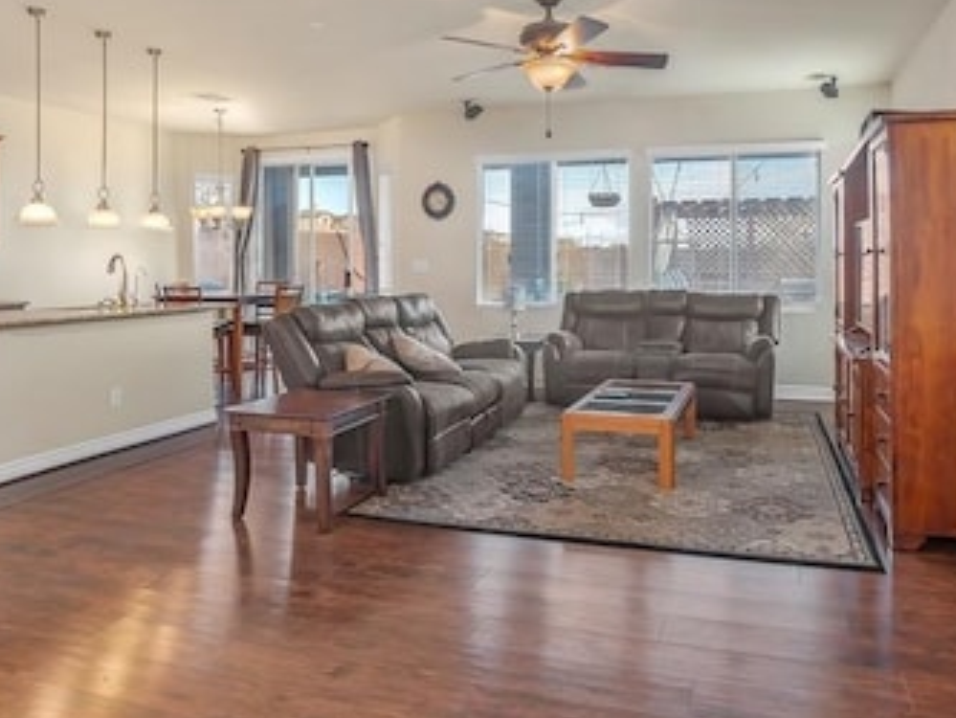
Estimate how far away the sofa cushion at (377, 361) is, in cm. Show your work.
Opposite edges: (343, 368), (402, 368)
Physical size ~ 34.4 cm
Size in pixels = 402 - 343 = 59 px
Focal length ~ 810 px
Depth = focal length * physical size / size in pixels = 810 * 34.4 / 59 = 472.3 cm
